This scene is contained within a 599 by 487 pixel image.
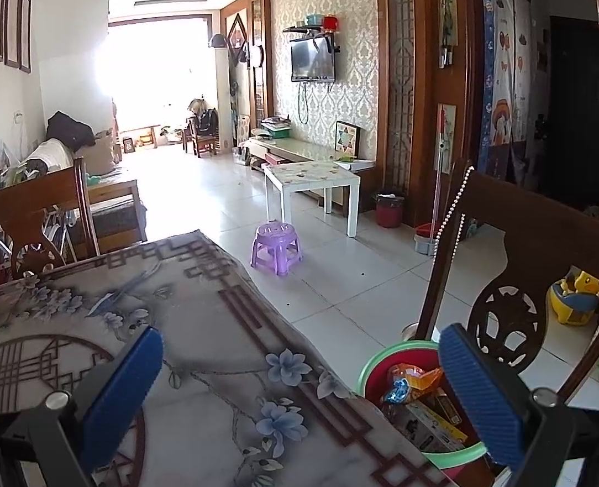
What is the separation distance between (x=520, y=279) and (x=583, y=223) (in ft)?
0.509

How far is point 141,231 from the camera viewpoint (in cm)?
202.5

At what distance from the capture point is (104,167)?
2.850m

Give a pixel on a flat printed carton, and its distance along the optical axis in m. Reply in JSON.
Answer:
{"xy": [426, 423], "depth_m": 0.468}

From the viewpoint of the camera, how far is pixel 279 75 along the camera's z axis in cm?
368.0

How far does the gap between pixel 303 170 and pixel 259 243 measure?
0.691 metres

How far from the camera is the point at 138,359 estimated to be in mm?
91

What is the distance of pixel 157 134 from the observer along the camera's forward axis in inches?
198.30

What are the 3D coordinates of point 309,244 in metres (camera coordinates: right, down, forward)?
(0.067, 0.007, 2.349)

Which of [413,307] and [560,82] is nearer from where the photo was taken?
[413,307]

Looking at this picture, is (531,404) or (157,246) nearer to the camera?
(531,404)

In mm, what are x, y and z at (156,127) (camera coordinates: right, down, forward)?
(-2310, -1838, 4902)

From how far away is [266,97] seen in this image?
393.1cm

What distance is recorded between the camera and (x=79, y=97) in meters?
2.823

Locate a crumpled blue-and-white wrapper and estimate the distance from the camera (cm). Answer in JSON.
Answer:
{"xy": [397, 390], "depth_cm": 50.7}

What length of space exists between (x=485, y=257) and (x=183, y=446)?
225.7 cm

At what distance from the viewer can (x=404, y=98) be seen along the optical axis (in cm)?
227.2

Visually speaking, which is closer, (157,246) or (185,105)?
(157,246)

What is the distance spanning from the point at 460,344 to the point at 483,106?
2.391m
